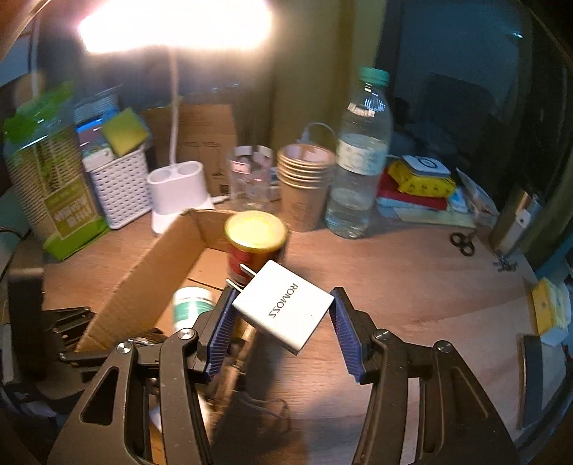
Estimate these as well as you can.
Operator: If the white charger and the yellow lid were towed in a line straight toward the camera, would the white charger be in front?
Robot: yes
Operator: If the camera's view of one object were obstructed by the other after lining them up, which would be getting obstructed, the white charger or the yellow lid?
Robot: the yellow lid
